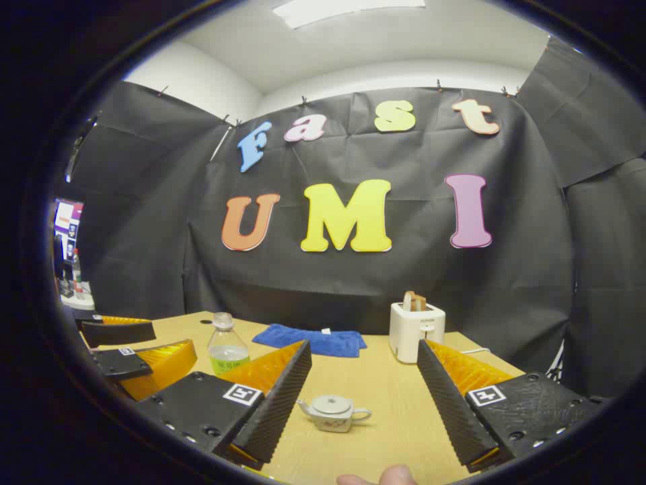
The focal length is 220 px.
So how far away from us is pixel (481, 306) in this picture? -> 565 mm.
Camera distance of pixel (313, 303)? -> 777 mm.
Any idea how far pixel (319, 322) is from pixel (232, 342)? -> 569 mm.
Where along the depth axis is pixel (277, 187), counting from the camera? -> 967 mm.
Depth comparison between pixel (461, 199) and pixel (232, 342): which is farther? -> Pixel (461, 199).
